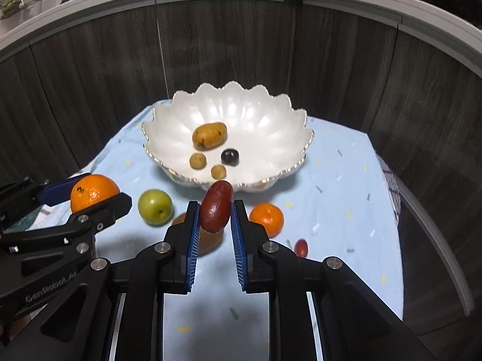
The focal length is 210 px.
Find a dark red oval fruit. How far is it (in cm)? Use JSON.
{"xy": [214, 214], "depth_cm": 11.1}
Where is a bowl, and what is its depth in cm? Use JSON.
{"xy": [269, 135], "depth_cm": 40.0}
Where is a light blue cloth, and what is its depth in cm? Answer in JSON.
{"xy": [334, 203], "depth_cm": 28.0}
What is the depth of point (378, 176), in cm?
30.0
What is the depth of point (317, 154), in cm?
36.5
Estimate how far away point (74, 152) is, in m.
0.639
